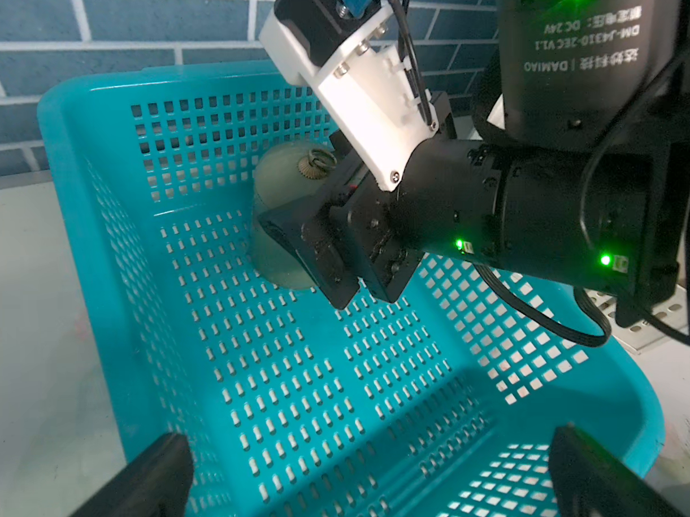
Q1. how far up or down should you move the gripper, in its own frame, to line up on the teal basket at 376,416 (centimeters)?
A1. down by 15.9 centimeters

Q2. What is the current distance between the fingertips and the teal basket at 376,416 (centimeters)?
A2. approx. 20.2 centimeters

